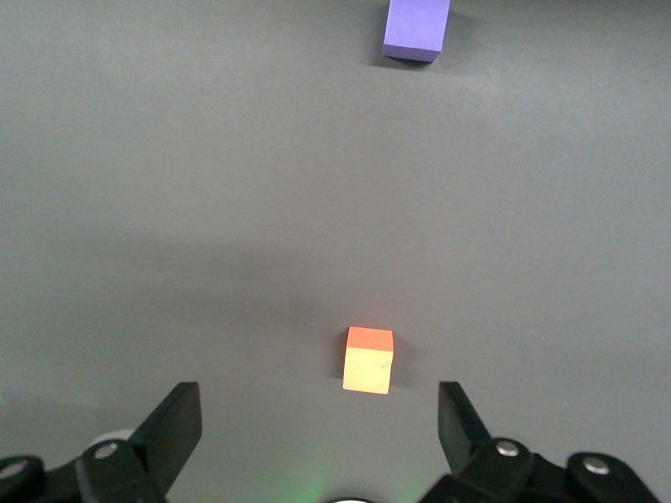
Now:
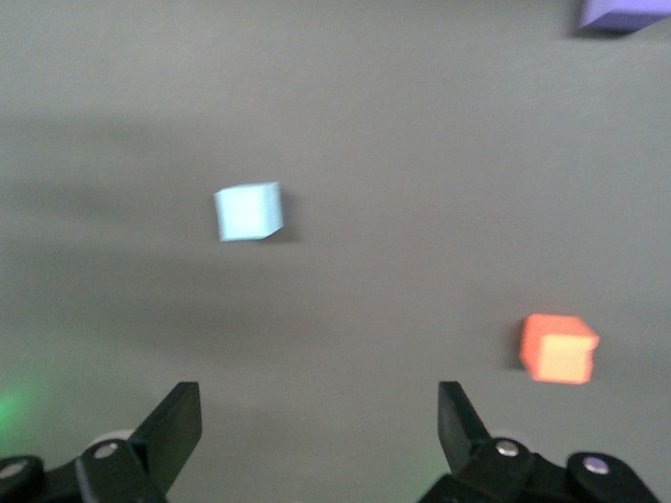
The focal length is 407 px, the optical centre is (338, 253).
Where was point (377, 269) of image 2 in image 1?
[206, 277]
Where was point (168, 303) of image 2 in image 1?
[7, 302]
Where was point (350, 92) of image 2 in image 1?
[171, 104]
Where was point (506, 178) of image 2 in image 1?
[321, 195]
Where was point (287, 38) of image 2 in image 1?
[109, 48]
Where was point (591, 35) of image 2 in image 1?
[392, 63]
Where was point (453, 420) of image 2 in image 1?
on the gripper
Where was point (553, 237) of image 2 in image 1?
[367, 253]
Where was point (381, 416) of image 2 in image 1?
[217, 419]
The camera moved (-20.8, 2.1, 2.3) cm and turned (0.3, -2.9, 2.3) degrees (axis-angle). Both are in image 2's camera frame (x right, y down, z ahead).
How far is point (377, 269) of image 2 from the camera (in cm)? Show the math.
Match in image 1: (206, 277)
Lens distortion: small
Without the rotation = (206, 277) rotated by (-0.3, 2.9, -2.3) degrees = (229, 284)
Shift in x = 229 - 377 = -148 px
Pixels from centre = 229 - 338 = -109 px
Depth = (focal length * move right - pixels from centre * move ahead) / shift = (407 * (-20.8) - (-109) * 2.3) / (-148) = (-8465.6 - (-250.7)) / (-148) = -8214.9 / (-148) = 55.5 cm
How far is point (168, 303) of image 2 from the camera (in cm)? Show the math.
Match in image 1: (7, 302)
Lens distortion: small
Without the rotation = (7, 302) rotated by (-0.3, 2.9, -2.3) degrees = (42, 315)
Shift in x = 42 - 168 = -126 px
Pixels from centre = 42 - 338 = -296 px
Depth = (focal length * move right - pixels from centre * move ahead) / shift = (407 * (-20.8) - (-296) * 2.3) / (-126) = (-8465.6 - (-680.8)) / (-126) = -7784.8 / (-126) = 61.8 cm
